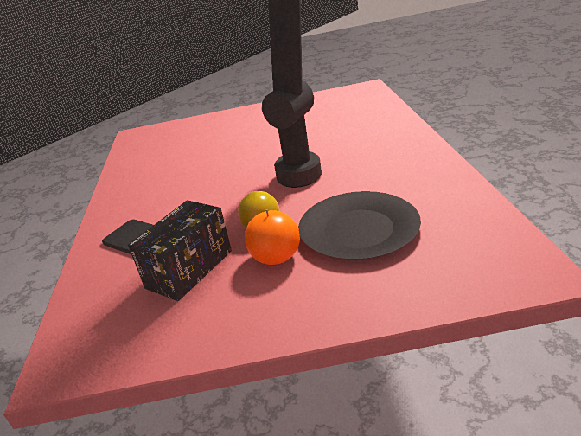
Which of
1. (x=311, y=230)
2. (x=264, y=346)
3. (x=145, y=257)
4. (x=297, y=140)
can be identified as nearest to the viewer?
(x=264, y=346)

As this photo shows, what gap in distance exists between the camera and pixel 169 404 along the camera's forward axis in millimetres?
1482

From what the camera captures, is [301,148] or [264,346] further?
[301,148]

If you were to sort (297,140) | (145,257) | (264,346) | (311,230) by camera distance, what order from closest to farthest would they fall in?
(264,346), (145,257), (311,230), (297,140)

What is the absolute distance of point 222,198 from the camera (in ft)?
2.872

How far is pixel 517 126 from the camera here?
2.692 metres

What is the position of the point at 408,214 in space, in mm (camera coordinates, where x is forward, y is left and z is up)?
(731, -169, 6)

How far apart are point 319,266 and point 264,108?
0.950ft

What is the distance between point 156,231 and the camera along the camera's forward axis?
2.183 feet

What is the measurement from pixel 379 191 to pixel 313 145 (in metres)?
0.232

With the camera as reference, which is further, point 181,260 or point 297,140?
point 297,140

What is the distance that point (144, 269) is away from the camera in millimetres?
659

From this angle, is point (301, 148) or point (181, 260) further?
point (301, 148)

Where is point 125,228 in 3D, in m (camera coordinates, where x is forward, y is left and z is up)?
(0.819, 0.272, -0.018)

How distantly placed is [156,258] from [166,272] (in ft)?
0.076

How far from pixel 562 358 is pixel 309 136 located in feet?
3.259

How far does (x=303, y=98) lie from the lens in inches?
31.83

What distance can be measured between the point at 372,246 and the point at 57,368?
0.426 m

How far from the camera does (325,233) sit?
0.735m

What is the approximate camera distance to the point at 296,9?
2.383 feet

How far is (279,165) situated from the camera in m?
0.872

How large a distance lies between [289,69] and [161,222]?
305 mm

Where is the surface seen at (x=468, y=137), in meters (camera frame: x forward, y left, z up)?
(2.674, -0.926, 0.422)
